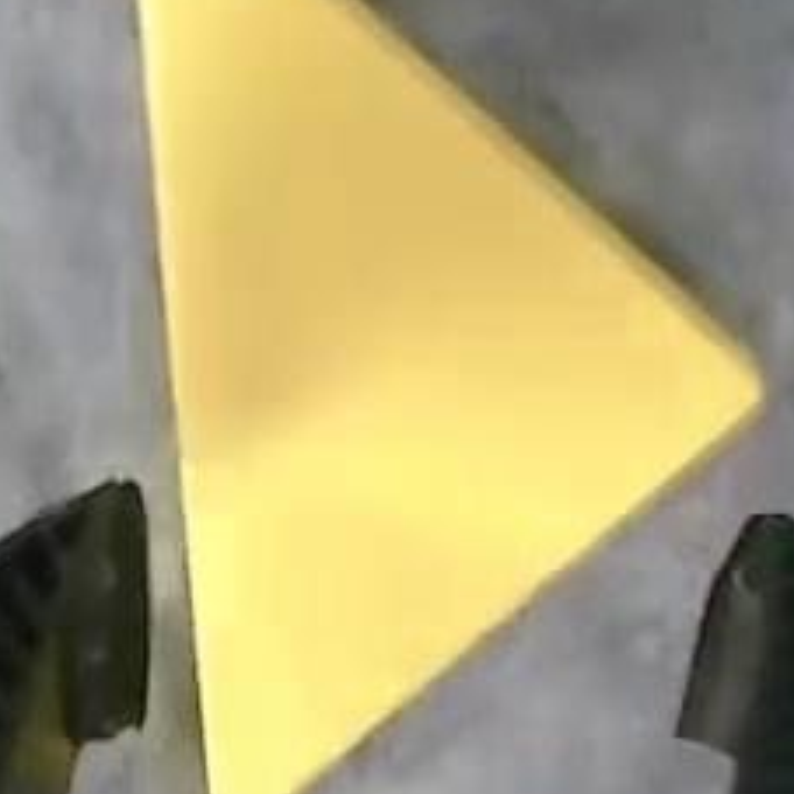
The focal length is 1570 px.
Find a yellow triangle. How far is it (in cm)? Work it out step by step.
Pixel: (438, 376)
Edges: (170, 331), (671, 286)
Size in the image = sqrt((671 - 170)**2 + (331 - 286)**2) = 503 px
Real size ~ 4.2 cm
Depth = focal length * real size / size in the image = 1570 * 4.2 / 503 = 13.1 cm
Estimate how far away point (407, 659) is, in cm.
14.6
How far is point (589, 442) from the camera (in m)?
0.135
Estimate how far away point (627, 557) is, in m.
0.147
